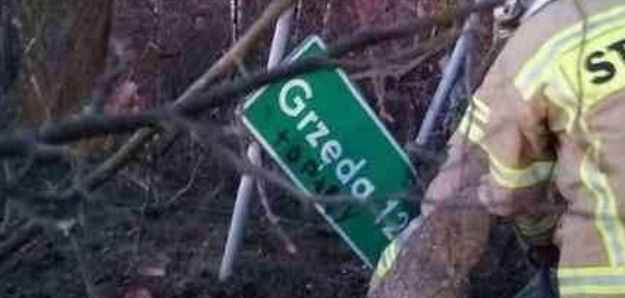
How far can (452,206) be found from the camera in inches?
61.4

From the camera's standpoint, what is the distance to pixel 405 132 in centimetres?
537

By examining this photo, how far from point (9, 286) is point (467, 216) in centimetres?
231

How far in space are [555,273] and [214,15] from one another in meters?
3.99

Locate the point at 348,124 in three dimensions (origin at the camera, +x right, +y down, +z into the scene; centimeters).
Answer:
(12, -9, 364)

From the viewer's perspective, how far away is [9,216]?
2249 mm

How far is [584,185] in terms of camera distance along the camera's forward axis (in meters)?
2.61

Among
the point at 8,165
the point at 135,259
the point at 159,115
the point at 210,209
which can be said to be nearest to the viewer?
the point at 159,115

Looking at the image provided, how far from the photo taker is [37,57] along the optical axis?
640 cm

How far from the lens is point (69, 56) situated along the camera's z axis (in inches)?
263

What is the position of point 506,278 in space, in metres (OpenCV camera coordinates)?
(0.84, 0.56, 4.53)

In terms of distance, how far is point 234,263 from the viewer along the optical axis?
4432mm

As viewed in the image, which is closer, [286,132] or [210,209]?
[286,132]

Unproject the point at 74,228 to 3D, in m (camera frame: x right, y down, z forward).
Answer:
(-0.44, 0.15, 1.93)

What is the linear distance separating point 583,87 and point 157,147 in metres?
1.59

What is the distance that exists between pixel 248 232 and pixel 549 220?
241cm

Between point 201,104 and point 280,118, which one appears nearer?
point 201,104

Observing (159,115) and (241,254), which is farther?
(241,254)

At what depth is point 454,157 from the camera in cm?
289

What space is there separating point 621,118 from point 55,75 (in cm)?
458

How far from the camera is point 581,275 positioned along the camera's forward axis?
262 centimetres

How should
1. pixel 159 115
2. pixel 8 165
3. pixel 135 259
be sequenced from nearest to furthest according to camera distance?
pixel 159 115 → pixel 8 165 → pixel 135 259

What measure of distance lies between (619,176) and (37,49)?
15.7 feet
